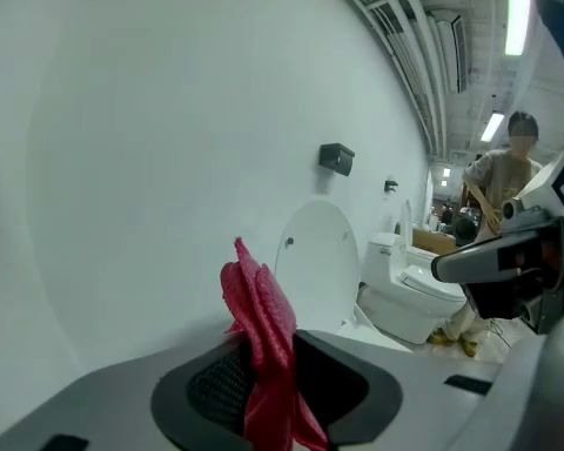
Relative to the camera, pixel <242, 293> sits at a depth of 9.1 cm.
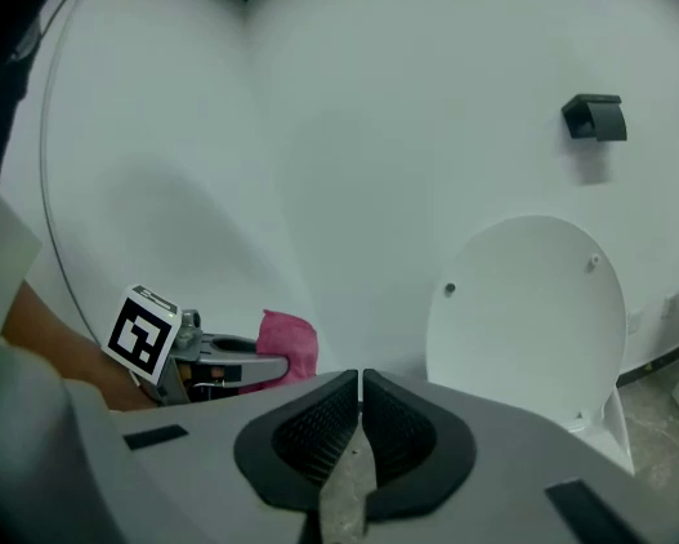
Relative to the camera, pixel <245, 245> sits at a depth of 60.6 cm.
